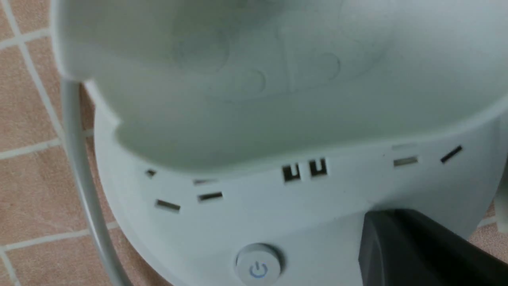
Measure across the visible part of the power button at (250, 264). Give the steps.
Actual size ≈ 1.5 cm
Endpoints: (235, 264), (279, 264)
Apparent size = 279 - 235 = 44 px
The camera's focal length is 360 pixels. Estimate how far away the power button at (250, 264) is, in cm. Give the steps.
Depth = focal length * actual size / apparent size = 360 * 1.5 / 44 = 12.3 cm
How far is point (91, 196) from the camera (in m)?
0.146
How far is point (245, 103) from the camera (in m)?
0.108
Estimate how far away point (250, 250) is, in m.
0.122
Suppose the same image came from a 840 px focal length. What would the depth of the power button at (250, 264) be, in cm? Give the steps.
Depth = focal length * actual size / apparent size = 840 * 1.5 / 44 = 28.6 cm
